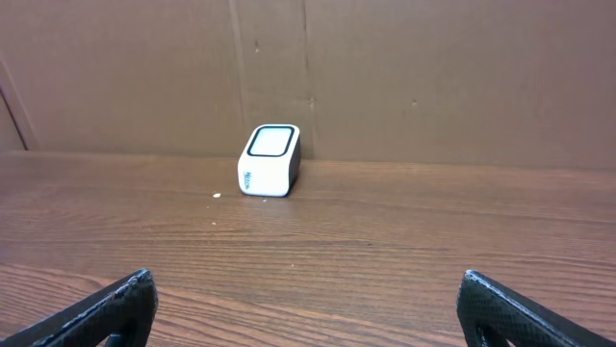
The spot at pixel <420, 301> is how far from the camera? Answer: 31.5 centimetres
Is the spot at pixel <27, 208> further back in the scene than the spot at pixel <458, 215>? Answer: Yes
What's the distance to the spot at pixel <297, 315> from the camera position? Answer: 31.0 centimetres
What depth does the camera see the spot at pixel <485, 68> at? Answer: 52.6 centimetres
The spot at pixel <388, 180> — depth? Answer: 55.7 centimetres
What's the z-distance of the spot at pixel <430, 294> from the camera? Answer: 32.2 centimetres
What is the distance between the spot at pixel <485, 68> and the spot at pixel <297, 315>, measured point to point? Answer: 49.6 centimetres
